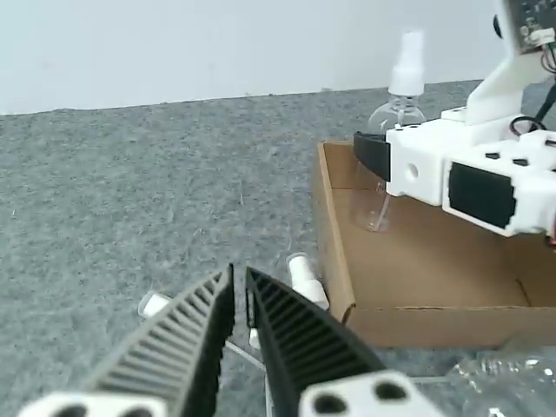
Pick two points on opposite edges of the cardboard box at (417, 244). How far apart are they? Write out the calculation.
True size ≈ 15.9 cm
Endpoints: (319, 244), (545, 244)
Size in the image = 545 - 319 = 226 px
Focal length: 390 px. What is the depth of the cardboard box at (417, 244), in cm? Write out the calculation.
Depth = focal length × true size / size in the image = 390 × 15.9 / 226 = 27.4 cm
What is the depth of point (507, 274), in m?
0.304
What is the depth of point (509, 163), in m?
0.182
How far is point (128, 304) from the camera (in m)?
0.271
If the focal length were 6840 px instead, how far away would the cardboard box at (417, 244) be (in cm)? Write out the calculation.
Depth = focal length × true size / size in the image = 6840 × 15.9 / 226 = 481.2 cm
